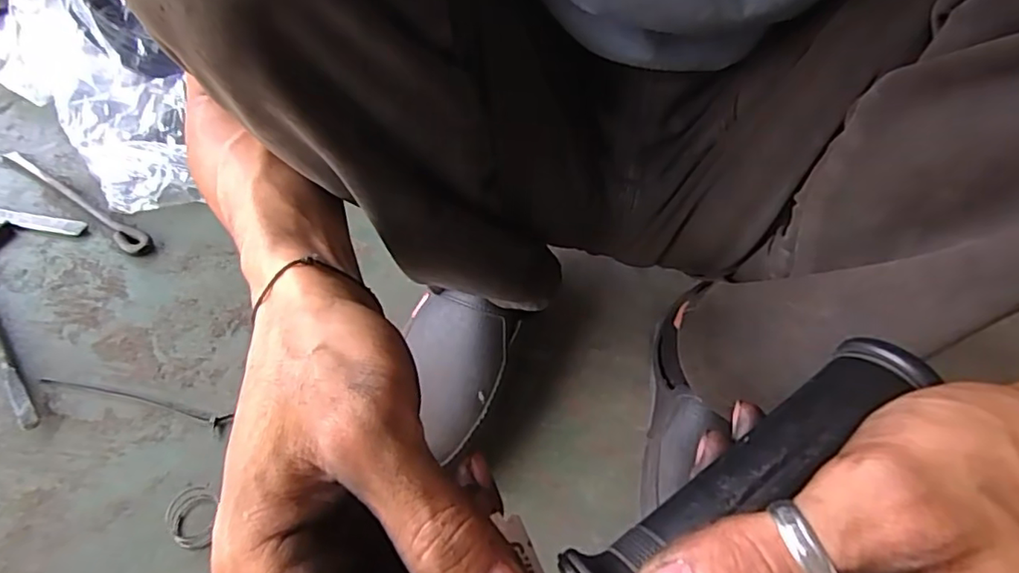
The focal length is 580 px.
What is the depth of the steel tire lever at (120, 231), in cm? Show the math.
Opposite edges: (2, 158), (151, 252)
Physical span ≈ 20.5 cm
Apparent span = √((151 − 2)² + (252 − 158)²) = 176 px
Depth = focal length × physical span ÷ apparent span = 580 × 20.5 ÷ 176 = 67.6 cm
